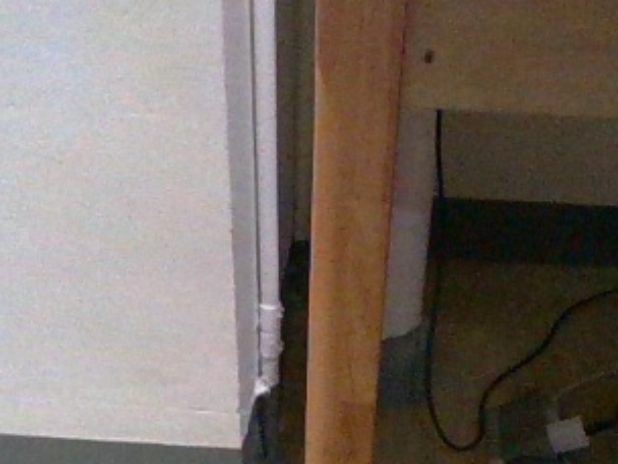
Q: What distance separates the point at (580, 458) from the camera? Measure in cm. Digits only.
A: 99
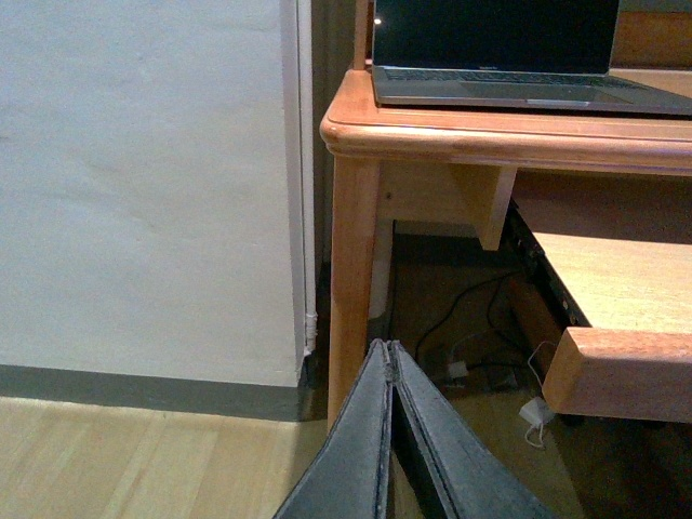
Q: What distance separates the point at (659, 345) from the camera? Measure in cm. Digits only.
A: 21
